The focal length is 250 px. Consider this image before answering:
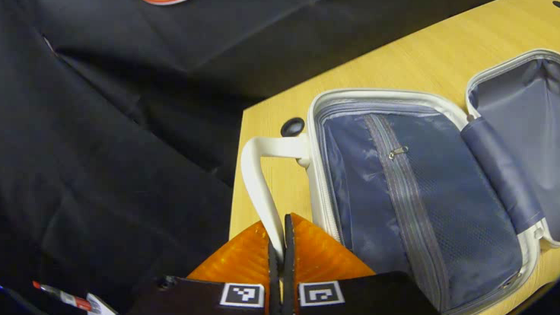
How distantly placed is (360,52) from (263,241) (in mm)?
487

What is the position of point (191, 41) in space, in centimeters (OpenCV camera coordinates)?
(-18.3, -25.7, 40.9)

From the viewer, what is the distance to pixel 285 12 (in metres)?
0.370

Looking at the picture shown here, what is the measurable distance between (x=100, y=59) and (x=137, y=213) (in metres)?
0.425

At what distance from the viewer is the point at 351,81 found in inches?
17.54

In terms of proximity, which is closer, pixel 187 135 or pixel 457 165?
pixel 457 165

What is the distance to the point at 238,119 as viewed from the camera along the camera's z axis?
589 mm

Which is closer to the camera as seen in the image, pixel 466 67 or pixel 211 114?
pixel 466 67

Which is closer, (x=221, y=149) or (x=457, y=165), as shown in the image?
(x=457, y=165)

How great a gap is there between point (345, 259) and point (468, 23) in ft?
2.019

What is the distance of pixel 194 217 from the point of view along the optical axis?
1.945 feet

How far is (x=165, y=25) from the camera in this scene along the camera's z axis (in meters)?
0.374

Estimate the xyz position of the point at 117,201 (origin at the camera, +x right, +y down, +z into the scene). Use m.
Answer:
(-0.375, 0.136, 0.467)

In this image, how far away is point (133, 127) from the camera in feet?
1.596

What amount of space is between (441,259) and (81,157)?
24.73 inches

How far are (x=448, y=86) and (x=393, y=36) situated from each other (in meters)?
0.198

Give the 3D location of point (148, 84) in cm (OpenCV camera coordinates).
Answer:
(-31.0, -18.0, 47.9)

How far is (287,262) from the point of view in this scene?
0.331 ft

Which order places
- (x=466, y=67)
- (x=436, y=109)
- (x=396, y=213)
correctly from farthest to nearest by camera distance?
(x=466, y=67), (x=436, y=109), (x=396, y=213)

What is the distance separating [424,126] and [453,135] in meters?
0.042

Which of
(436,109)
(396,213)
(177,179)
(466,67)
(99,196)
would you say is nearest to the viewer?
(396,213)

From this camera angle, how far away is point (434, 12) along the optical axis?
362mm

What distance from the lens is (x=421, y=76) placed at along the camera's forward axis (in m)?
0.362
